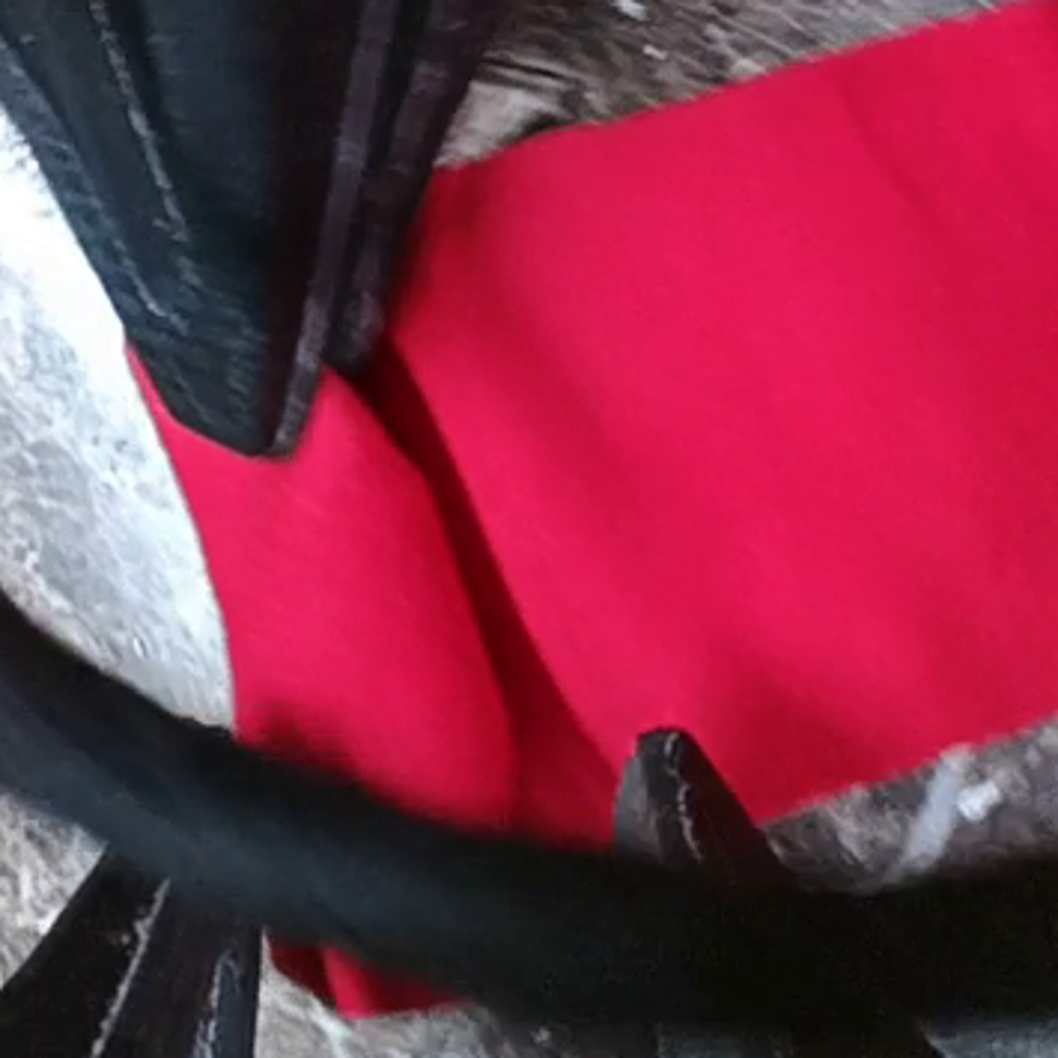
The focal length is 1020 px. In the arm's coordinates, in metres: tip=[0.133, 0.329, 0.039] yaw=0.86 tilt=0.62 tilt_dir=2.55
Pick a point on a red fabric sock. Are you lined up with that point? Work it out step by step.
Red fabric sock: pixel (830, 415)
Where the gripper would land if it went straight down: (458, 721)
Error right in the image ≈ 0.039 m
Error up in the image ≈ 0.031 m
Image right, in the arm's axes = (cos(yaw), sin(yaw)) = (cos(0.86), sin(0.86)) = (0.652, 0.758)
Image up, in the arm's axes = (-sin(yaw), cos(yaw)) = (-0.758, 0.652)
Move = error right × image right + error up × image up = 0.039 × (0.652, 0.758) + 0.031 × (-0.758, 0.652) = (0.002, 0.050) m
Goal = tip + move = (0.133, 0.329) + (0.002, 0.050) = (0.135, 0.379) m
Distance to move = √(0.002² + 0.050²) = 0.050 m
Lined up (within 0.02 m)? 0.050 ≥ 0.02, so no
